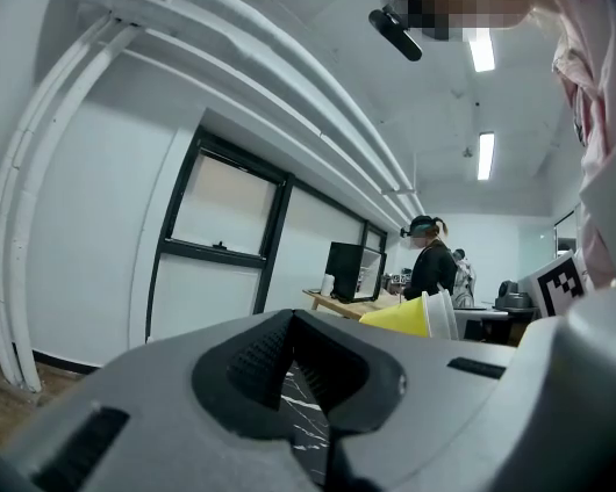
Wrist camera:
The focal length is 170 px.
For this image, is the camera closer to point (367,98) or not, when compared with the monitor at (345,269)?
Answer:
no
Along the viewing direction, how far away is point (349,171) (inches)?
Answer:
Approximately 69.9 in.
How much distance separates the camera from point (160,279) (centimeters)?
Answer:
I'd say 99.0 cm.
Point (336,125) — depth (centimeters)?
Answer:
I'd say 109.8 cm.
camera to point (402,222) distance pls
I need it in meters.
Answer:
Roughly 3.186 m.
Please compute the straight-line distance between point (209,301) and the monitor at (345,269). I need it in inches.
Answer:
Approximately 45.4 in.
